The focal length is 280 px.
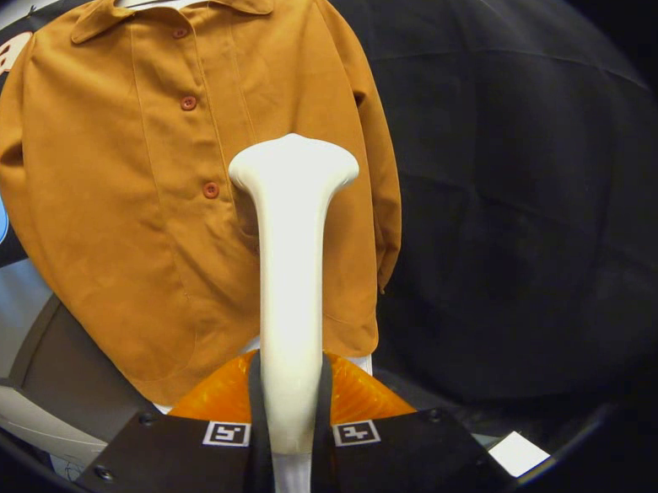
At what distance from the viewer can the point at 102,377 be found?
21.7 cm

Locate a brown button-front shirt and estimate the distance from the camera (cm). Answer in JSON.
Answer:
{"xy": [126, 175], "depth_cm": 19.8}

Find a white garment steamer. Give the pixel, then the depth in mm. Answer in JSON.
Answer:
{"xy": [291, 276], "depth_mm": 130}

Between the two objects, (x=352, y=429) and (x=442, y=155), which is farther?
(x=442, y=155)

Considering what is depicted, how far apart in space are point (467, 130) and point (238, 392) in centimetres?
70.2

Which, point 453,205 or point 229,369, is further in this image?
point 453,205

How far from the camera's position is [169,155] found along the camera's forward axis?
21.1cm

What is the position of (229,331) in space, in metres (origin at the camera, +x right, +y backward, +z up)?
(-0.109, -0.285, -0.112)

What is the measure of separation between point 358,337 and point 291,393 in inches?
10.34

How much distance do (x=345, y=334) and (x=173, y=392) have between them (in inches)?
9.70

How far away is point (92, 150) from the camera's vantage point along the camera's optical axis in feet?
0.560

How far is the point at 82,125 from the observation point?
15.4cm

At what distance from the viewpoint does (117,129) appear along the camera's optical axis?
6.98 inches

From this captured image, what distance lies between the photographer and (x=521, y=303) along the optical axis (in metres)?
0.577

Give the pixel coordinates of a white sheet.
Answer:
[519,454]

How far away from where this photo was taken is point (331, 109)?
269 mm

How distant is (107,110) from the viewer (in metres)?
0.164

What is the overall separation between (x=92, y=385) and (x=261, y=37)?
506 mm

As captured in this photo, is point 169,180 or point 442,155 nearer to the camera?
point 169,180

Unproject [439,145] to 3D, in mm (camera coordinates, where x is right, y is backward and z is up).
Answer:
(294, -629, 292)
